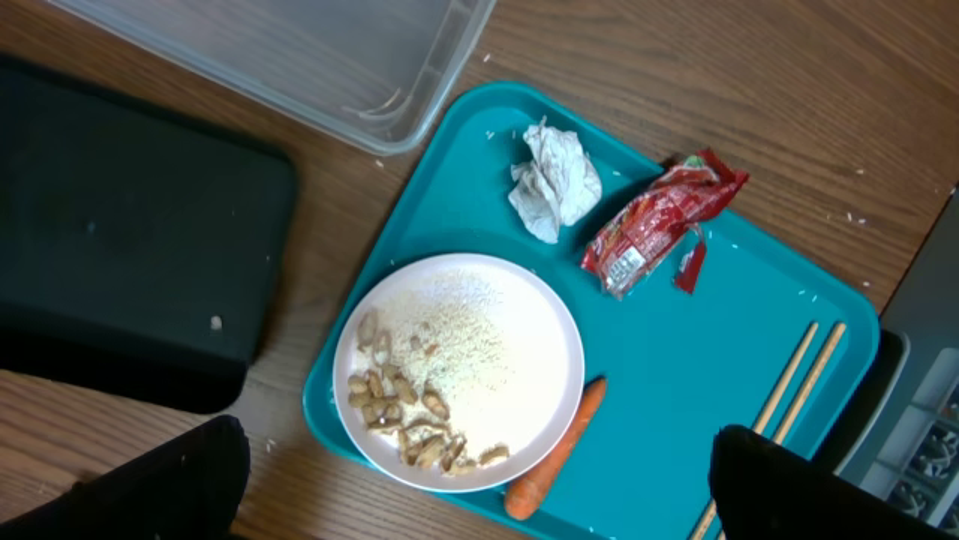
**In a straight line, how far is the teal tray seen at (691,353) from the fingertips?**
35.5 cm

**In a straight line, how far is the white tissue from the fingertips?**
25.3 cm

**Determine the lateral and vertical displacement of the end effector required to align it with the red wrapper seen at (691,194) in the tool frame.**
right 15.3 cm, down 3.3 cm

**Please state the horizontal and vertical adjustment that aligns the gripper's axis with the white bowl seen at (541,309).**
right 4.6 cm, down 11.5 cm

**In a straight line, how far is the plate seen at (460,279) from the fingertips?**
26.5 cm

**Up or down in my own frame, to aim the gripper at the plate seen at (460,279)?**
down

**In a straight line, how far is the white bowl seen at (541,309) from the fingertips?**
27.5 cm

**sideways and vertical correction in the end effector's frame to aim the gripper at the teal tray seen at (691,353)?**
right 17.4 cm, down 16.6 cm

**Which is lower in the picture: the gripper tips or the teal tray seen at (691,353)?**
the gripper tips

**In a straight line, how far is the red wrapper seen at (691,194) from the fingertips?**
31.2 cm

